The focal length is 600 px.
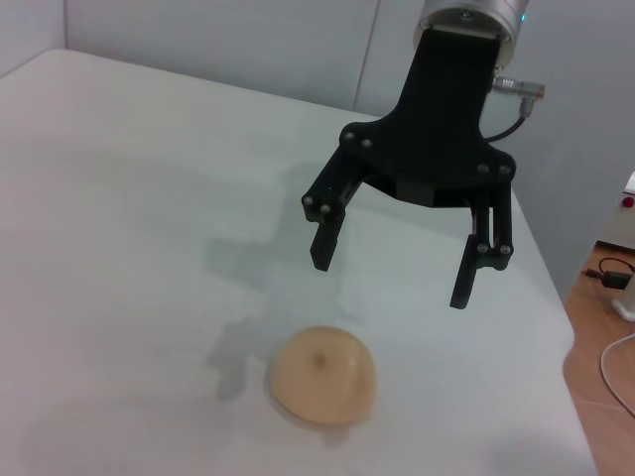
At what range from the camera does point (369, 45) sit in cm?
80.6

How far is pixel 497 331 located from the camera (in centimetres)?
50.1

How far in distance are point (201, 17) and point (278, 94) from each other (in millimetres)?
142

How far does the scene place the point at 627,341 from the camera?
1.613 meters

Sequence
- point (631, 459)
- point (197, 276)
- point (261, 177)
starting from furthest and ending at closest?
1. point (631, 459)
2. point (261, 177)
3. point (197, 276)

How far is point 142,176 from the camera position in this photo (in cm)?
58.0

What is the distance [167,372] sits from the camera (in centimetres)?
39.0

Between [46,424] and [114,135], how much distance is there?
1.224 ft

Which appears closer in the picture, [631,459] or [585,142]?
[585,142]

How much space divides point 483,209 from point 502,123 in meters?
0.562

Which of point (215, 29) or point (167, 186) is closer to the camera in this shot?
point (167, 186)

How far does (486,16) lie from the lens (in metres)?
0.347

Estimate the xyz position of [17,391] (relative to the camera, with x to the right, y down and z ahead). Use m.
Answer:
(-0.171, 0.088, 0.356)

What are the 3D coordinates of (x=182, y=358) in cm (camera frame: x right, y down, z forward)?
(-8.5, 7.8, 40.0)

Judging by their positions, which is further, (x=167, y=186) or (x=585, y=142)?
(x=585, y=142)

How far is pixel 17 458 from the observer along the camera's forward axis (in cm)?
32.4

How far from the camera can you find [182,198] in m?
0.559

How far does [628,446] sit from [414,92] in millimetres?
1255

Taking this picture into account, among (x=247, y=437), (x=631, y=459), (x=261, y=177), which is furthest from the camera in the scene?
(x=631, y=459)

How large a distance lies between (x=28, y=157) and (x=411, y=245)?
370mm

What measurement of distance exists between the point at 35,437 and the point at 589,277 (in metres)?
1.809

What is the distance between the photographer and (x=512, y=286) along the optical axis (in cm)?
56.4

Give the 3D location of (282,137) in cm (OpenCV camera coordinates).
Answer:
(-3.4, -12.3, 72.1)
